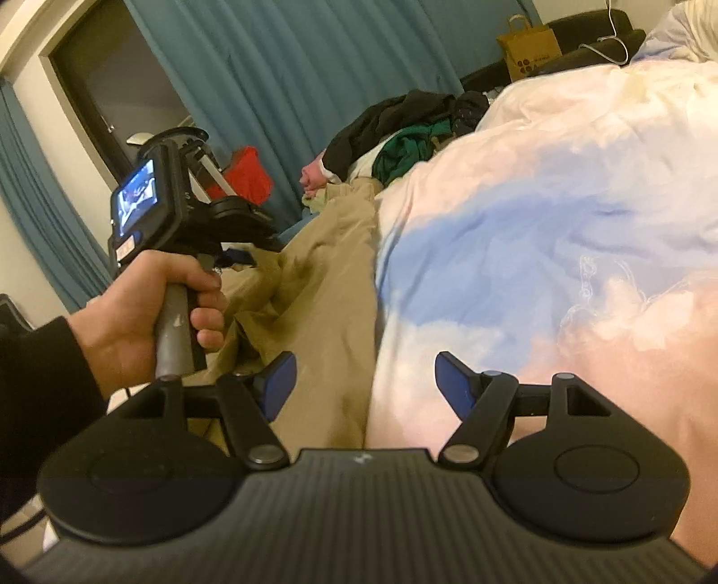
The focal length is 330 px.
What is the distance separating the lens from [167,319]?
0.207 metres

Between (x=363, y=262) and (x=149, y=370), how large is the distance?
0.228 metres

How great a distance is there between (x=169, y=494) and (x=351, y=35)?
161.1cm

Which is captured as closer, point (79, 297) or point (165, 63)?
point (165, 63)

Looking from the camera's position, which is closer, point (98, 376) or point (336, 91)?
point (98, 376)

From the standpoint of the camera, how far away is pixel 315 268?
0.384m

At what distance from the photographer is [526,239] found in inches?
10.42

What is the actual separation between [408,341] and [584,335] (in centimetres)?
13.2

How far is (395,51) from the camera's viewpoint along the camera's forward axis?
124.1 centimetres

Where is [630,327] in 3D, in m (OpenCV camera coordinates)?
(0.163, 0.030, 0.151)

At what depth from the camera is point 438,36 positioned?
1219 millimetres

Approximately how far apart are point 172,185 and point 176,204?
20mm

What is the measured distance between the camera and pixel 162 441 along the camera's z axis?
2.04 inches

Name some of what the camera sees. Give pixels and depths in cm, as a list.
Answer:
- duvet (538,215): 27.6 cm
- tan garment (323,287): 34.5 cm

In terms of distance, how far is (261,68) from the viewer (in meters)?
1.195

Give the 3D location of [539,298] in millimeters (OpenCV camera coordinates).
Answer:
(126, 15, 213)

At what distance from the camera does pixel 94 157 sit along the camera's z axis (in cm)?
129.0

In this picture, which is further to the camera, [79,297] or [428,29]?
[79,297]
